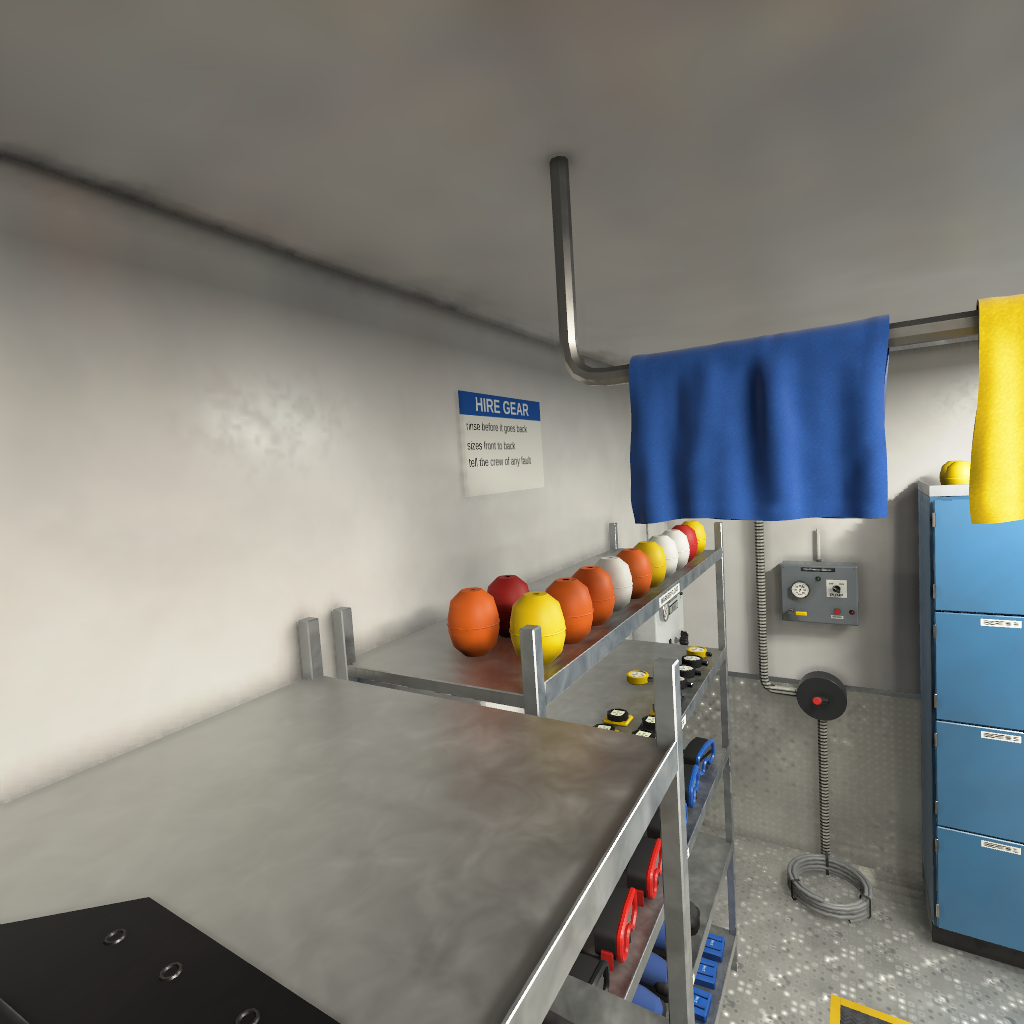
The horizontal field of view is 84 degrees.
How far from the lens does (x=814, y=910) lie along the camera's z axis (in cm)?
234.7

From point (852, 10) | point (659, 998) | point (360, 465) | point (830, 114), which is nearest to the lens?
point (852, 10)

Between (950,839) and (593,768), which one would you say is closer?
(593,768)

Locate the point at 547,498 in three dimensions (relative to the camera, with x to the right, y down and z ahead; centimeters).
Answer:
(11.1, -4.2, 177.6)

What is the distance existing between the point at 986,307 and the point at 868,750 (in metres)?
2.661

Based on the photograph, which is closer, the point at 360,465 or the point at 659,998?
the point at 360,465

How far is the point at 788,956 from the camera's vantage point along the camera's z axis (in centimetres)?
217.0

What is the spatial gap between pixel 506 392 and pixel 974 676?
191.7 centimetres

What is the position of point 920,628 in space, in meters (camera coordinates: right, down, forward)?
(1.705, 0.486, 2.381)

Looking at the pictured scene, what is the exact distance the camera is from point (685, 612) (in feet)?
9.571

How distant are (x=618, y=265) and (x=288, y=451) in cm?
72.4

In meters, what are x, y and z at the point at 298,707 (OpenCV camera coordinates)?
(-0.316, 0.290, 0.845)

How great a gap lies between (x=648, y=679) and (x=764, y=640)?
1.181m

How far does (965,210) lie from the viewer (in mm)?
970

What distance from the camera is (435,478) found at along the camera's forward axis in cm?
130.0

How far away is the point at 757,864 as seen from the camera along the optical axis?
8.748 feet

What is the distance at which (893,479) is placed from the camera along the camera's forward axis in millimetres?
2412

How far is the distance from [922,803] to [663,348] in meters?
2.233

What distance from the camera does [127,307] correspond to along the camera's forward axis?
751 mm

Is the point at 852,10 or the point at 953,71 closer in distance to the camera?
the point at 852,10

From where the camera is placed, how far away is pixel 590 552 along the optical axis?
6.756 ft

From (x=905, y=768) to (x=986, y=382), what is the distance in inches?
104.60

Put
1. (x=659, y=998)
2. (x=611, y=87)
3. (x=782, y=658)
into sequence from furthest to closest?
(x=782, y=658) → (x=659, y=998) → (x=611, y=87)
